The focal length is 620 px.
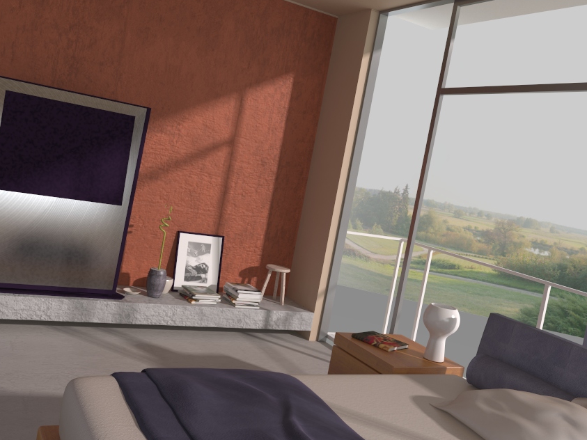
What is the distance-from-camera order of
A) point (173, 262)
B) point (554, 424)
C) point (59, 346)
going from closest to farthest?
point (554, 424) → point (59, 346) → point (173, 262)

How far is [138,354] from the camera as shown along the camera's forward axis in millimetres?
4656

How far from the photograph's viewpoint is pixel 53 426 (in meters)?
2.66

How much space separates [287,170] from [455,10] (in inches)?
86.6

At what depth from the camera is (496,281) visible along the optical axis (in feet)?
71.8

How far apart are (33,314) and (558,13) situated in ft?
69.8

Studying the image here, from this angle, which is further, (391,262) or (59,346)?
(391,262)

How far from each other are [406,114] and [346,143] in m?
17.1

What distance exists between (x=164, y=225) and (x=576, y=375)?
3.43 metres

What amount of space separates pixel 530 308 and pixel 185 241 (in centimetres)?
1872

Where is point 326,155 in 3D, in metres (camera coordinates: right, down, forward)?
(0.32, -0.63, 6.02)

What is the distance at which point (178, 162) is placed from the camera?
5606mm

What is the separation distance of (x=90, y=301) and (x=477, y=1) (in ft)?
12.4

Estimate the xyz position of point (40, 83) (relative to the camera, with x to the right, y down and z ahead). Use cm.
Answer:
(-205, -110, 496)

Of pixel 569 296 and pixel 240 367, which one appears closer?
pixel 240 367

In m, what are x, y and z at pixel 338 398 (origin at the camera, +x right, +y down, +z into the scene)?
(0.21, 0.82, 2.88)

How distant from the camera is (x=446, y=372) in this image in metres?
3.78

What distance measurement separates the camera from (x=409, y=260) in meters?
5.03

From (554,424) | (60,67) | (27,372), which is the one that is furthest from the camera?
(60,67)

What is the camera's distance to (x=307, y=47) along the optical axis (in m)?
6.04

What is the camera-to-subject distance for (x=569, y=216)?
2134cm

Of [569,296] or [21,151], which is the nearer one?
[21,151]

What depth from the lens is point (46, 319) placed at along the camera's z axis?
4.72 metres
